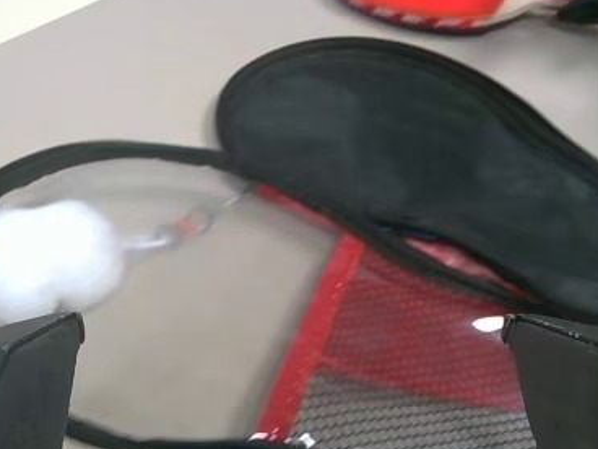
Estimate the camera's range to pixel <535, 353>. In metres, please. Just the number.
0.098
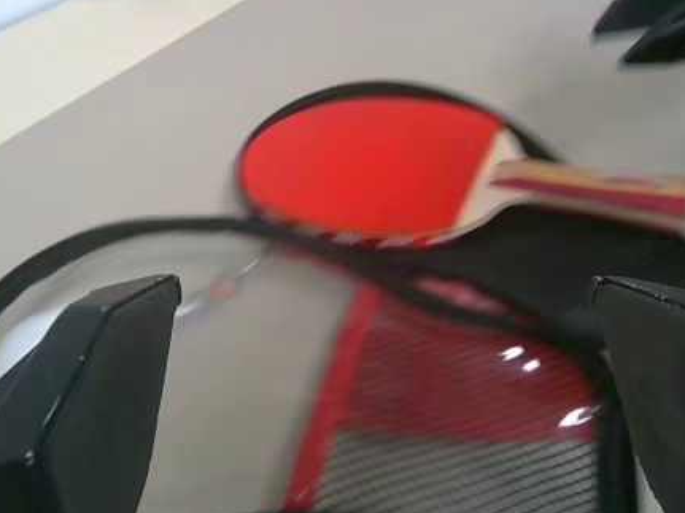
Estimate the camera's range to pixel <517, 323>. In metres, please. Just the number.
0.268
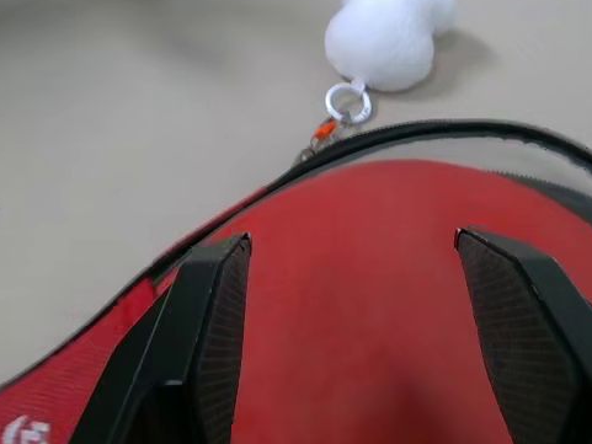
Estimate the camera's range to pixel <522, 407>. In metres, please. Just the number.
0.075
